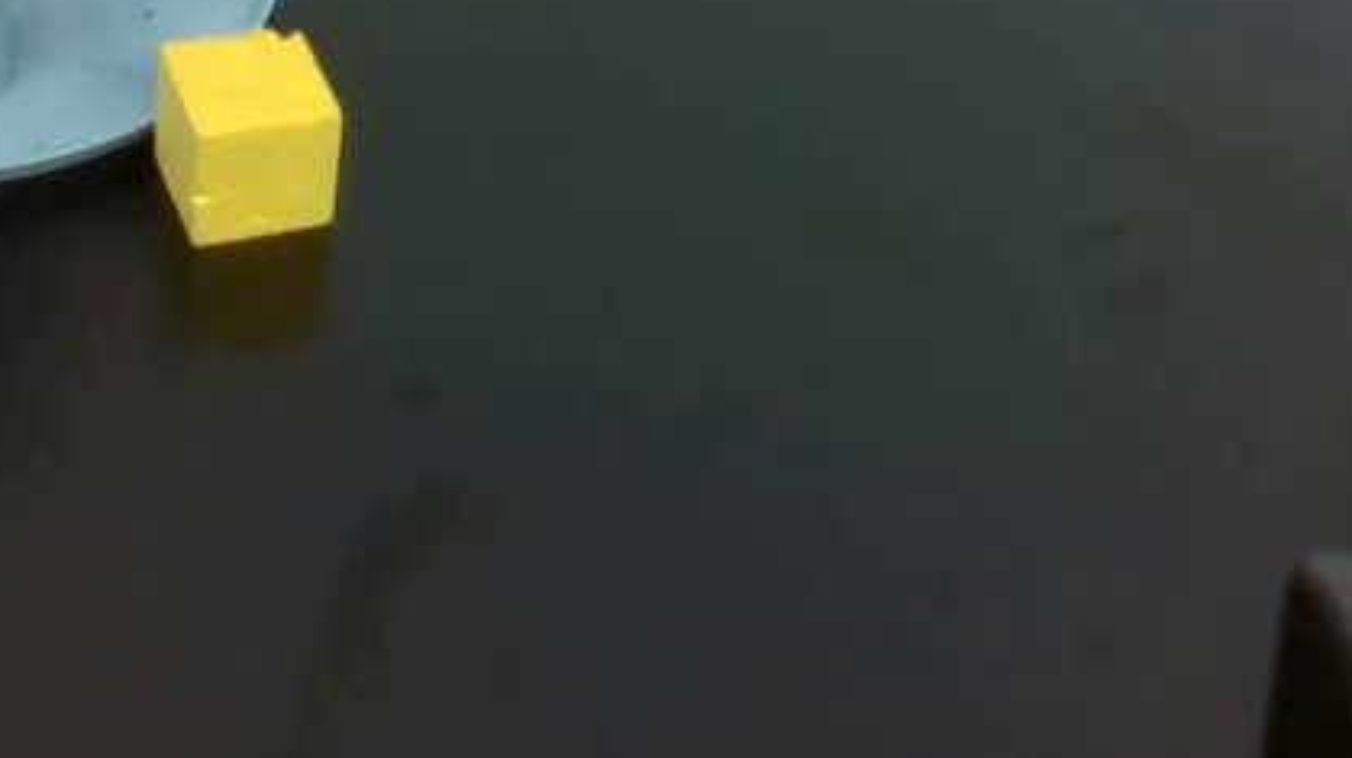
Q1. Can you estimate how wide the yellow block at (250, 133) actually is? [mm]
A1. Roughly 43 millimetres.

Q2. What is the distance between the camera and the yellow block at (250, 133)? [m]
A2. It's 0.419 metres away.

